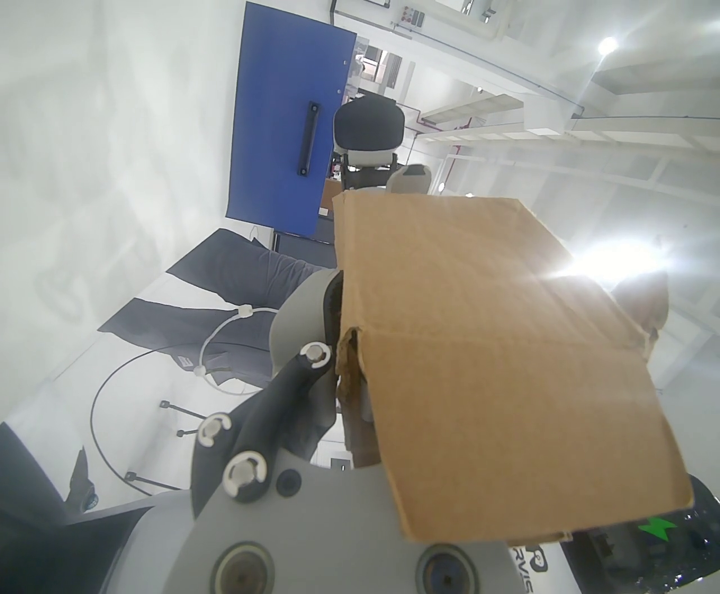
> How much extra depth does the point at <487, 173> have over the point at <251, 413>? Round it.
6.38 m
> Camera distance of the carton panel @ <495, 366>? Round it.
0.07 m
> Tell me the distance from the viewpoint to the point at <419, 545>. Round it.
0.05 m
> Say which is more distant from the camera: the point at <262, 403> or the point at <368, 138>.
the point at <368, 138>
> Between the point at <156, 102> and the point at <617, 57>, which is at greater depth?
the point at <617, 57>
